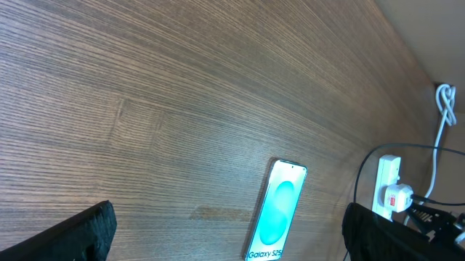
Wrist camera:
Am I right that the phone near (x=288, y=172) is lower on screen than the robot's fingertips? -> No
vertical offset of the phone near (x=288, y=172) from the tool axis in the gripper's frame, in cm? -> Down by 12.2 cm
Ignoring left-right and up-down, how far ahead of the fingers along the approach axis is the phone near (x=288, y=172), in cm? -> 19.5 cm
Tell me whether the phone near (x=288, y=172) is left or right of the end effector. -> Right
